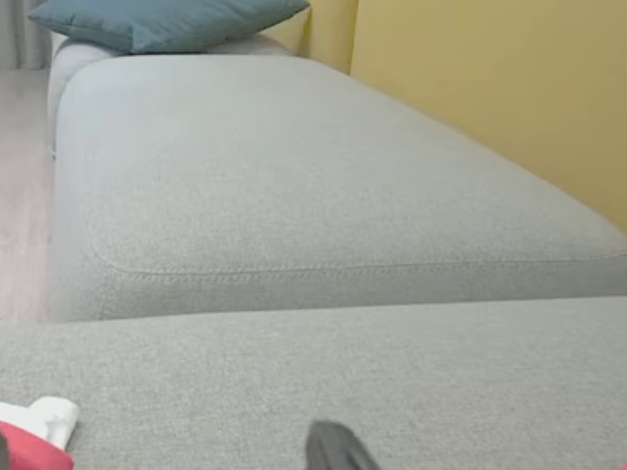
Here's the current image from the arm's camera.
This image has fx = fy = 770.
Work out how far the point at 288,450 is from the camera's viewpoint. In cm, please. roughly 35.0 cm
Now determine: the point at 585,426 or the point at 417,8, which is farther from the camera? the point at 417,8
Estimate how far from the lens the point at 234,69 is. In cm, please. roughly 146.6 cm
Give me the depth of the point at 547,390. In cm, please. roughly 42.4 cm
